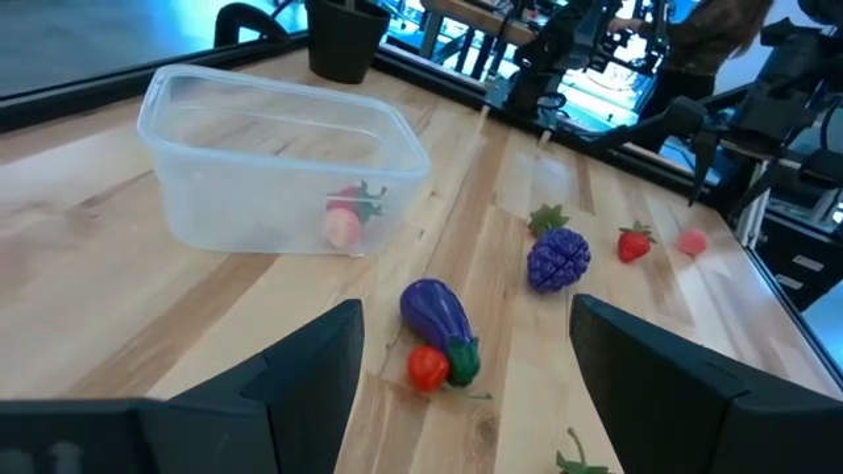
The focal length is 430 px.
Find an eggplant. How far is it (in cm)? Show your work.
Location: (435, 317)
Edge pixels: (411, 283), (477, 372)
Apparent span = sqrt((477 - 411)^2 + (372 - 283)^2) = 111 px
Real span ≈ 7.1 cm
Distance from the camera = focal length * real span / apparent span = 430 * 7.1 / 111 = 27.5 cm
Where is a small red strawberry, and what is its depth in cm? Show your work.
Location: (634, 241)
Edge pixels: (617, 249), (649, 233)
Apparent span = sqrt((649 - 617)^2 + (249 - 233)^2) = 36 px
Real span ≈ 3.7 cm
Distance from the camera = focal length * real span / apparent span = 430 * 3.7 / 36 = 44.2 cm
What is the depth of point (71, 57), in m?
2.197
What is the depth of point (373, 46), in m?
0.615
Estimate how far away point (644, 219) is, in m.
0.578
